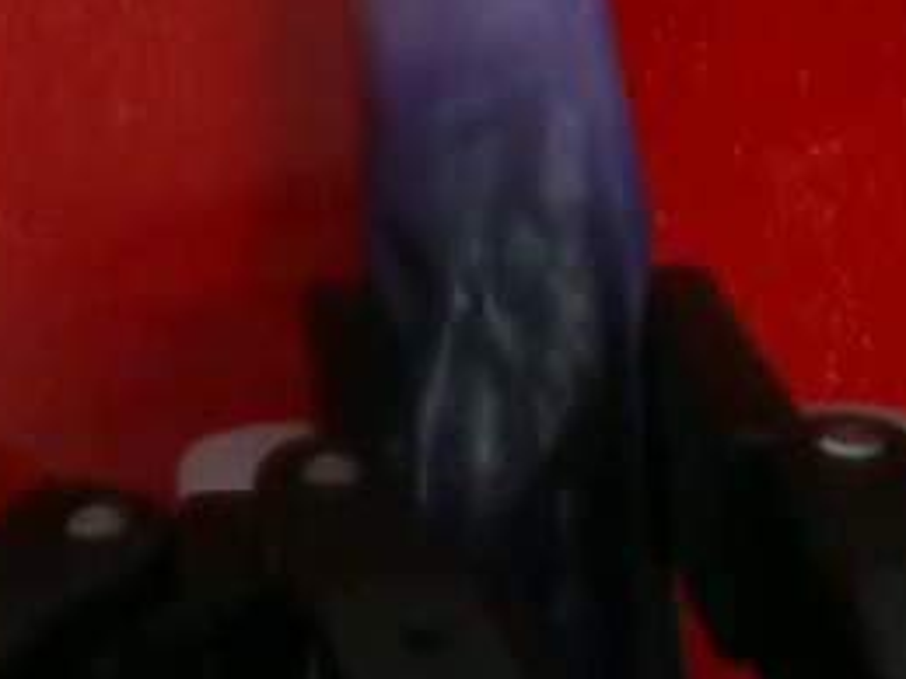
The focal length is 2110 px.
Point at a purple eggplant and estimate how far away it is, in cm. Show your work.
Location: (498, 127)
Edge pixels: (366, 157), (631, 136)
Size in the image = sqrt((631 - 366)**2 + (157 - 136)**2) = 266 px
Physical size ~ 2.4 cm
Depth = focal length * physical size / size in the image = 2110 * 2.4 / 266 = 19.0 cm
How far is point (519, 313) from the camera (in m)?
0.184
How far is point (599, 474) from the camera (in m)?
0.182
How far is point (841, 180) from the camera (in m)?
0.229
